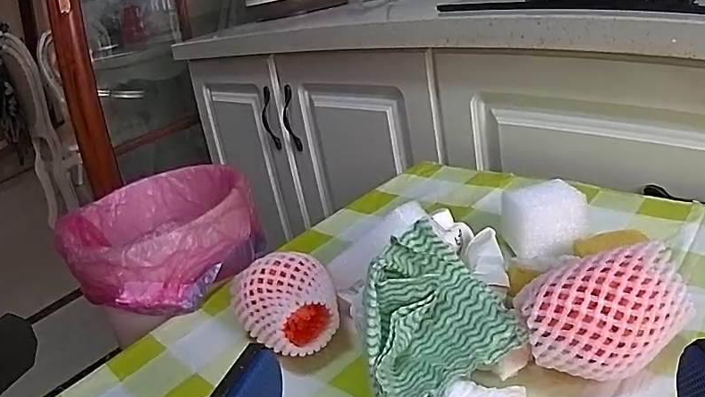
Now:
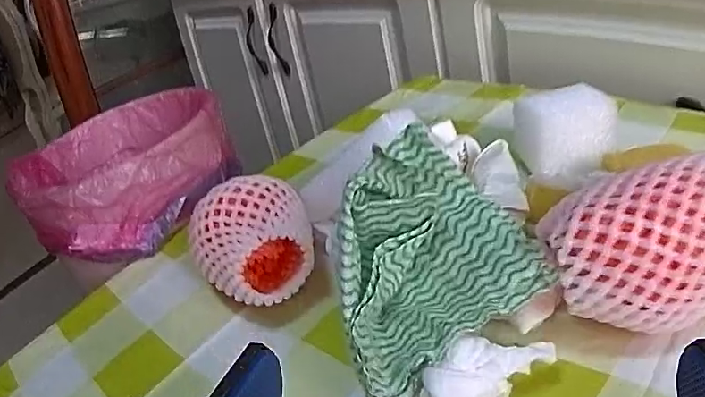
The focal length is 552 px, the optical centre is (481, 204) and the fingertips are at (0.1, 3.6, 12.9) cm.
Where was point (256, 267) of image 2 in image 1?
[292, 326]
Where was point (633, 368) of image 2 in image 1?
out of view
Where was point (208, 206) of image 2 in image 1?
[252, 275]
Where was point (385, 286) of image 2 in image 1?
[399, 342]
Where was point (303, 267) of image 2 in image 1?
[330, 326]
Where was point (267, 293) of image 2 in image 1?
[301, 346]
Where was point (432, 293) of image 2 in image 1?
[433, 348]
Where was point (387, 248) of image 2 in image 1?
[400, 314]
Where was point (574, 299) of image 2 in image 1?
[539, 354]
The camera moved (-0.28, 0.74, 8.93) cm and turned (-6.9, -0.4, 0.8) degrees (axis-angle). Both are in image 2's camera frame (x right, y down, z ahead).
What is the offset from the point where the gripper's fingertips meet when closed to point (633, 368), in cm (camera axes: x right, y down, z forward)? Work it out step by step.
In image 1: out of view, so can't triangulate
Depth by eye: about 25.9 cm
Right of the camera: about 7.6 cm
Down from the camera: about 8.2 cm
Offset = (right, down, depth) - fingertips = (7.6, 8.2, 25.9) - (0.1, 3.6, 12.9) = (7.5, 4.6, 13.0) cm
Would closing now pinch that exact spot? no
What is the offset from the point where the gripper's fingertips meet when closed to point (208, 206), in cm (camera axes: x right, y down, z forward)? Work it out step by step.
In image 1: (252, 275)
Lens distortion: too large to triangulate
Depth by eye: about 31.7 cm
Right of the camera: about -17.2 cm
Down from the camera: about 0.2 cm
Offset = (right, down, depth) - fingertips = (-17.2, 0.2, 31.7) - (0.1, 3.6, 12.9) = (-17.3, -3.4, 18.8) cm
Would closing now pinch that exact spot? no
